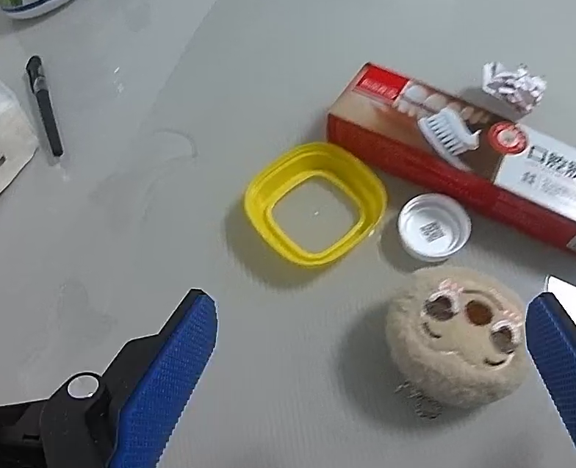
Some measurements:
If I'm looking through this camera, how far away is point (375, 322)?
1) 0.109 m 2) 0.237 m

2

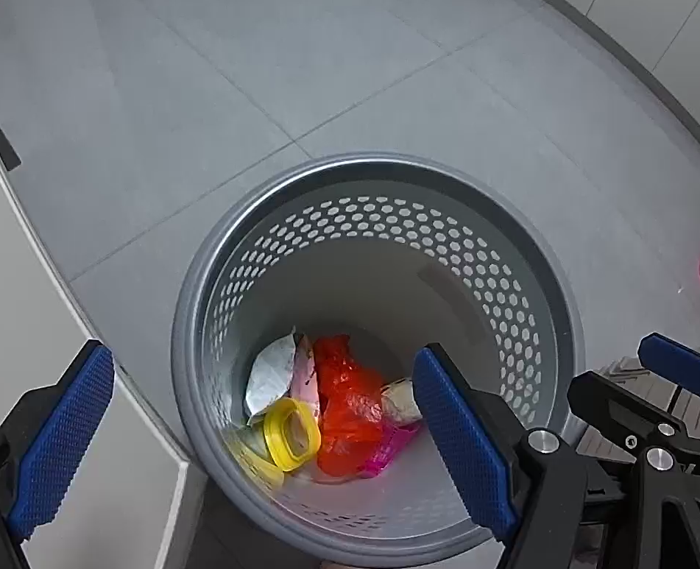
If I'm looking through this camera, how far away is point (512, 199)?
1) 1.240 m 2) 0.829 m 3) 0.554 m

1

